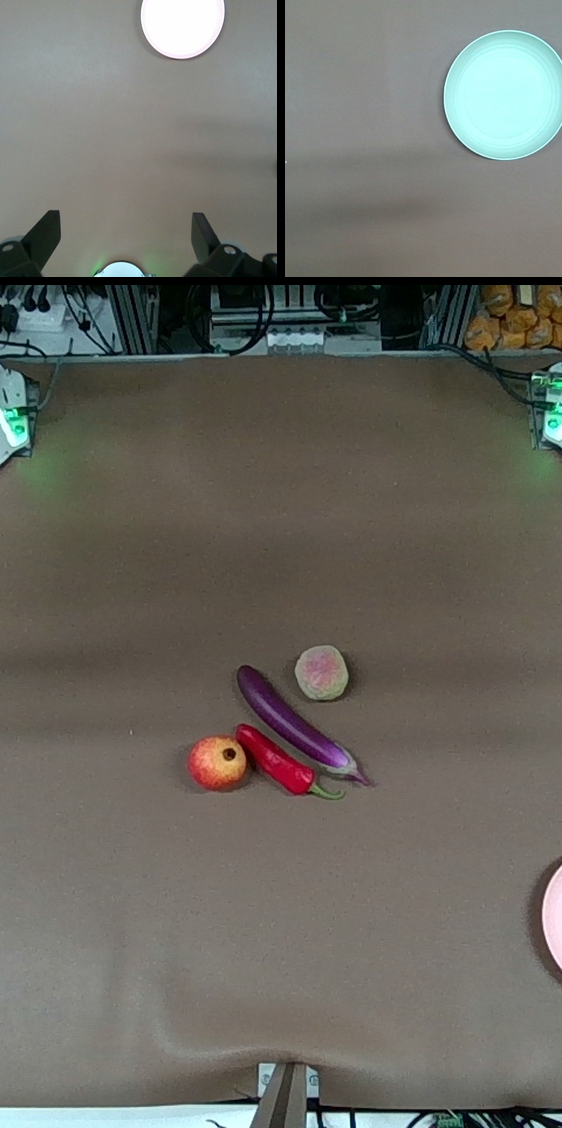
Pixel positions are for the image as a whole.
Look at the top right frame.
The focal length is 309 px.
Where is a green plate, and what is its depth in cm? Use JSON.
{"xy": [506, 94], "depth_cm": 56.4}
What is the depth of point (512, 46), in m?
0.542
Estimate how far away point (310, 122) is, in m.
0.575
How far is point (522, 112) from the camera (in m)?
0.571
